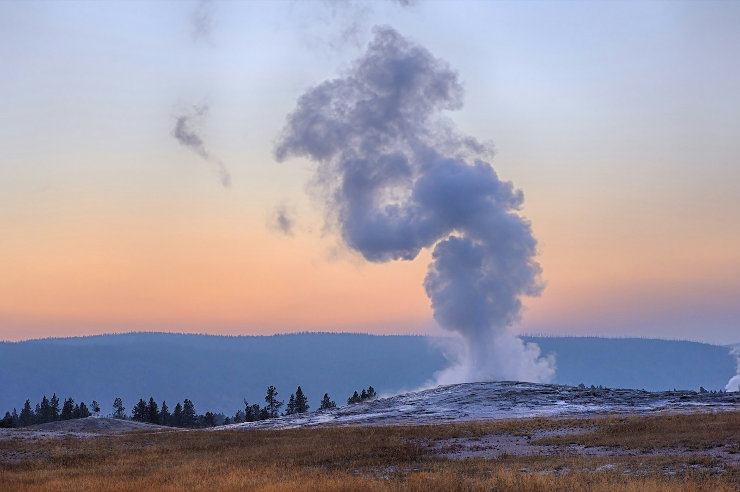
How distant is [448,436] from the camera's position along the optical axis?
151 feet

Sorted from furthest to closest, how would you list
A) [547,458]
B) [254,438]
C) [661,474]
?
1. [254,438]
2. [547,458]
3. [661,474]

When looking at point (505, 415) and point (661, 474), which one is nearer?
point (661, 474)

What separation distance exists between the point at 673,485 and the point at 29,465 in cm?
3327

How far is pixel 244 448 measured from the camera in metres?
43.6

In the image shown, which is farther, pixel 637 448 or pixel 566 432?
pixel 566 432

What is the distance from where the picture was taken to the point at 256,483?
2452 cm

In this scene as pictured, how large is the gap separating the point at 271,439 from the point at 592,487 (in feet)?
116

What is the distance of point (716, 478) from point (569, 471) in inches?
209

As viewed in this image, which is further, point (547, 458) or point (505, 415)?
point (505, 415)

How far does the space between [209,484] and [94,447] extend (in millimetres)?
26133

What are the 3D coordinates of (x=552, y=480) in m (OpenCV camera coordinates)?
(6.71, 8.61, 23.09)

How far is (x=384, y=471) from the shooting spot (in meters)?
29.1

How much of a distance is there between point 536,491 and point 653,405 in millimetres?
63356

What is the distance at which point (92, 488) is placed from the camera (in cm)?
2491

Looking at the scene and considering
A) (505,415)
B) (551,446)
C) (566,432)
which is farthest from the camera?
(505,415)

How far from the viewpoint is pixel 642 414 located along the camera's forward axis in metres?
61.3

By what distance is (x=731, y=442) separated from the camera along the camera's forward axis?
32.3 m

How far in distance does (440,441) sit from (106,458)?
2163cm

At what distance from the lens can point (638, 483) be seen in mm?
21484

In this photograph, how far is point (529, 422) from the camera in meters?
55.1

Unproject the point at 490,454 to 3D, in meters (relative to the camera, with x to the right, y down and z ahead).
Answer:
(6.67, 11.57, 34.84)

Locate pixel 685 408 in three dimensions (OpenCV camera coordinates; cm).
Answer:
(3418, 1769, 6819)
